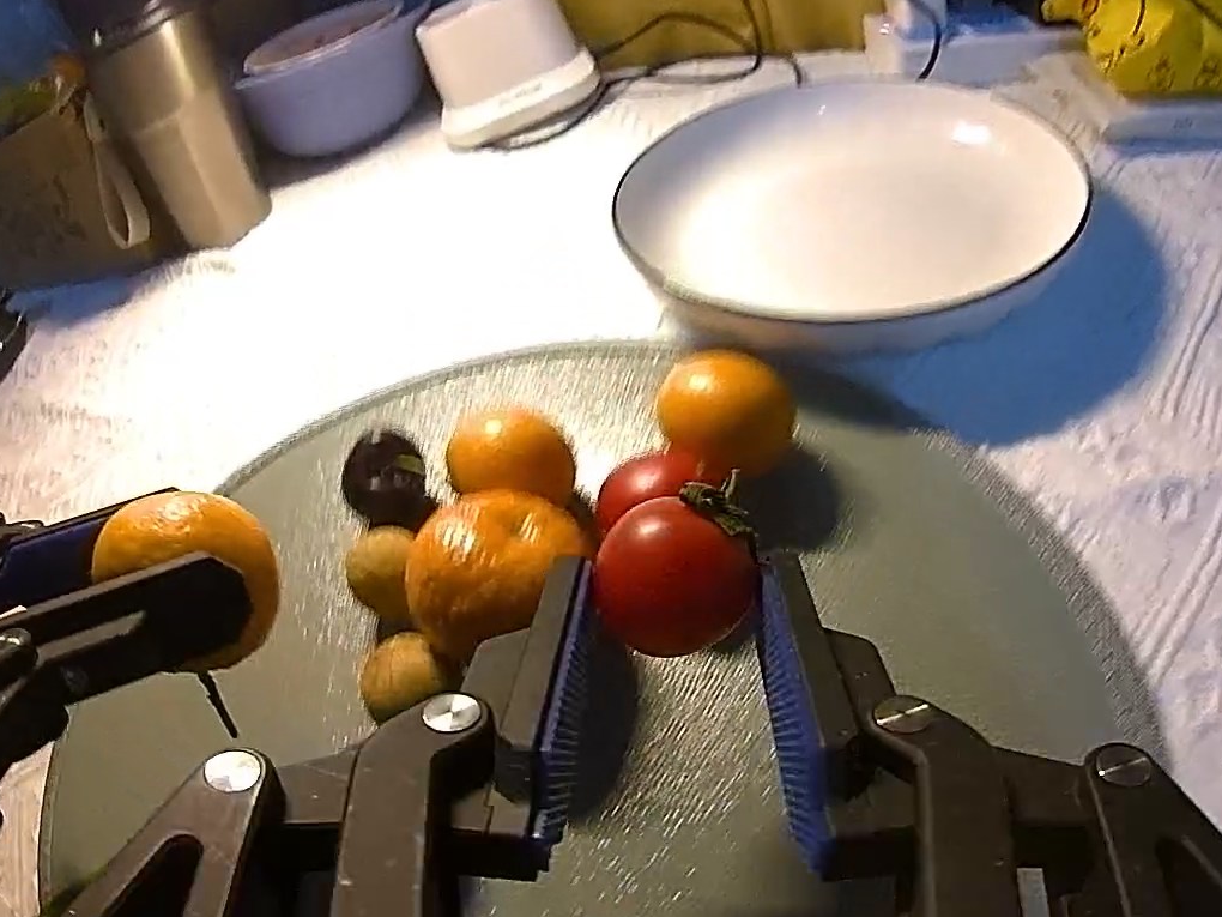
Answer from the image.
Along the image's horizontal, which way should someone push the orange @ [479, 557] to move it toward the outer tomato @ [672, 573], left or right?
right
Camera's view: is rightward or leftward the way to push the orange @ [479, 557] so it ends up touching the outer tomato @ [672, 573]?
rightward
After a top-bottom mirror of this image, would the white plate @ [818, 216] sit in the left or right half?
right
